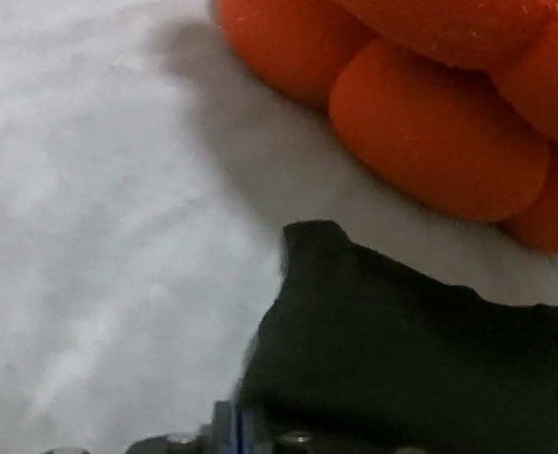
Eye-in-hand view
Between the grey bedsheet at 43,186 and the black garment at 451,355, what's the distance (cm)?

about 20 centimetres

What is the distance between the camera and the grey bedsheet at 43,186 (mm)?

about 207 millimetres

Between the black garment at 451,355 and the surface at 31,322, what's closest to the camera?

the surface at 31,322

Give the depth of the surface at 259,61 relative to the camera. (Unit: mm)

about 321 millimetres

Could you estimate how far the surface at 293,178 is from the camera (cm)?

about 28 centimetres

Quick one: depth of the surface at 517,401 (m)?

about 0.23 metres

